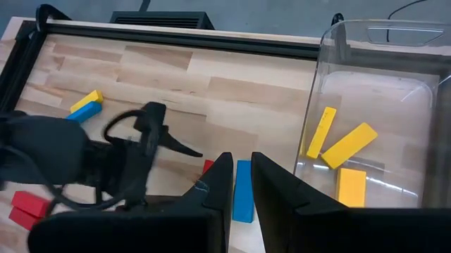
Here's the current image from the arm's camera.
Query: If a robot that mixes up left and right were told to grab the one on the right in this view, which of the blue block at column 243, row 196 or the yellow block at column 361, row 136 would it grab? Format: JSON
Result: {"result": "the blue block"}
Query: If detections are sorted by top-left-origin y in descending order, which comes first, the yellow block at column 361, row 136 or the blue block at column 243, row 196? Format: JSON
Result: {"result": "the blue block"}
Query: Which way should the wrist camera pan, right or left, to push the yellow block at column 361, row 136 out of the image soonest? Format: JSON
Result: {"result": "left"}
